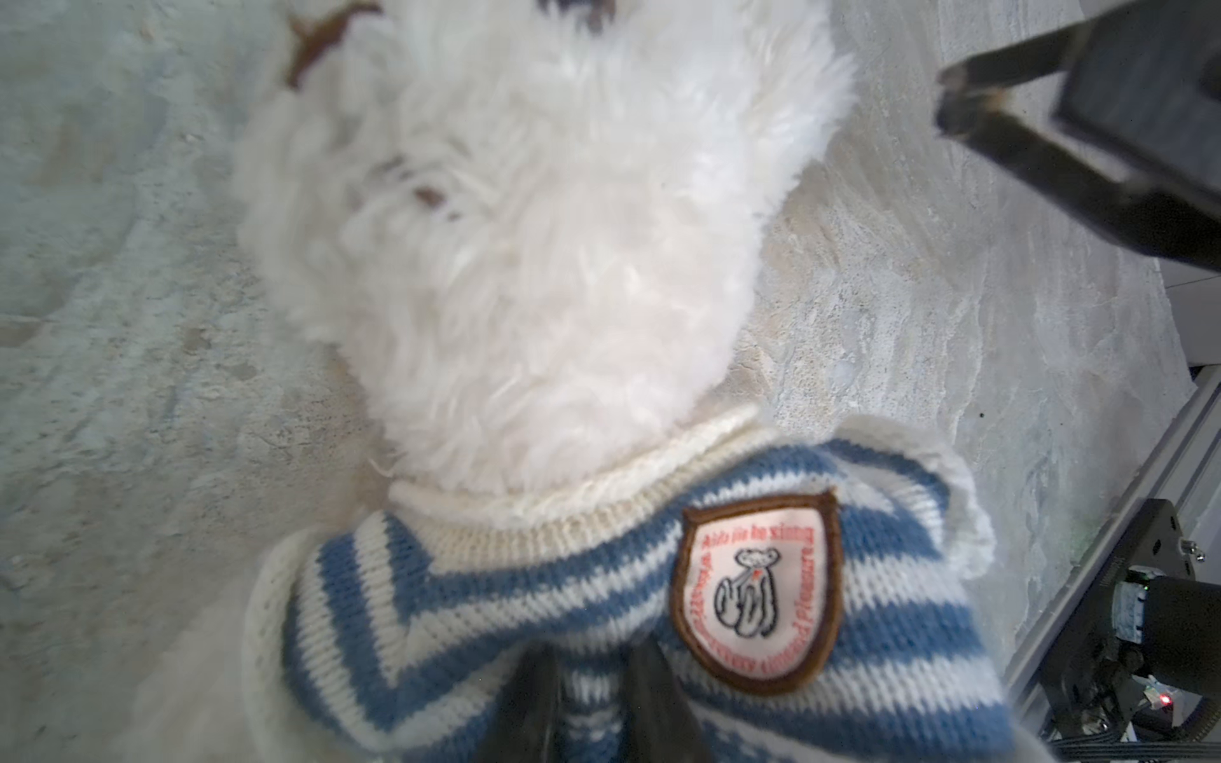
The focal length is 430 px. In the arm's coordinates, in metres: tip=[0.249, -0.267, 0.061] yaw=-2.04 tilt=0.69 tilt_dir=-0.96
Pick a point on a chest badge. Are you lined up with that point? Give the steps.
Chest badge: pixel (757, 599)
Spot straight below the gripper: (585, 653)
Offset right in the picture ≈ 0.024 m
Offset up in the picture ≈ 0.014 m
Picture right, in the arm's axes = (cos(yaw), sin(yaw)) = (cos(-2.04), sin(-2.04)) = (-0.452, -0.892)
Picture up, in the arm's axes = (-sin(yaw), cos(yaw)) = (0.892, -0.452)
Move = offset right × picture right + offset up × picture up = 0.024 × (-0.452, -0.892) + 0.014 × (0.892, -0.452) = (0.002, -0.028) m
Goal = tip + move = (0.249, -0.267) + (0.002, -0.028) = (0.251, -0.295) m
Length of the move = √(0.002² + (-0.028)²) = 0.028 m
Lined up (within 0.02 m)? 0.028 ≥ 0.02, so no
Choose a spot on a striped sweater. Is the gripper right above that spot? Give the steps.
Striped sweater: pixel (396, 615)
Spot straight below the gripper: (585, 653)
Offset right in the picture ≈ -0.039 m
Offset up in the picture ≈ 0.011 m
Picture right, in the arm's axes = (cos(yaw), sin(yaw)) = (cos(-2.04), sin(-2.04)) = (-0.452, -0.892)
Picture up, in the arm's axes = (-sin(yaw), cos(yaw)) = (0.892, -0.452)
Move = offset right × picture right + offset up × picture up = -0.039 × (-0.452, -0.892) + 0.011 × (0.892, -0.452) = (0.027, 0.030) m
Goal = tip + move = (0.249, -0.267) + (0.027, 0.030) = (0.276, -0.237) m
Length of the move = √(0.027² + 0.030²) = 0.040 m
Lined up (within 0.02 m)? 0.040 ≥ 0.02, so no
